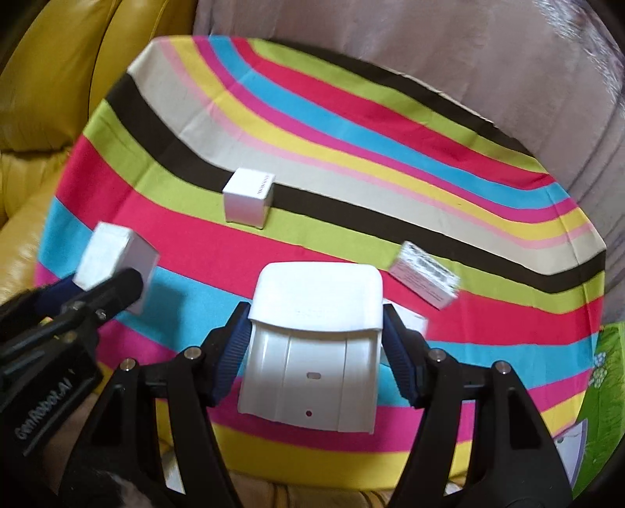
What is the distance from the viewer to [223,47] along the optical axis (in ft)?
0.935

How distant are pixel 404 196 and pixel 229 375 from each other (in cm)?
32.2

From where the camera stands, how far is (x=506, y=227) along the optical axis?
372 mm

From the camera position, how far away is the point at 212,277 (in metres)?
0.190

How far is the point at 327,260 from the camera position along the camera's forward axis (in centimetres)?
22.7

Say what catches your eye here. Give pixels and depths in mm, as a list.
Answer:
- small printed carton (424,276): 212 mm
- small white cube box (248,201): 210 mm

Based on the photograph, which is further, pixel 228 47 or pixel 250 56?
pixel 250 56

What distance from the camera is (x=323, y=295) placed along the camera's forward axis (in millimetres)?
102

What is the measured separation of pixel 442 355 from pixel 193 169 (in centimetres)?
29.5

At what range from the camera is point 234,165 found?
0.282m

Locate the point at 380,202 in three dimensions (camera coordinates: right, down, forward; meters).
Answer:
(0.083, -0.053, 0.304)

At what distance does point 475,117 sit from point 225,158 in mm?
524

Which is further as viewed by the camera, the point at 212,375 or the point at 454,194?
the point at 454,194

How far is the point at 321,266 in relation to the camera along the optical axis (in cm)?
10.9

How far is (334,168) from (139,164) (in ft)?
0.842

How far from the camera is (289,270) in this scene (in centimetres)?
11.1

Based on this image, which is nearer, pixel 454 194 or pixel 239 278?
pixel 239 278

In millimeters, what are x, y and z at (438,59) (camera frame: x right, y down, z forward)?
(254, -384, 343)
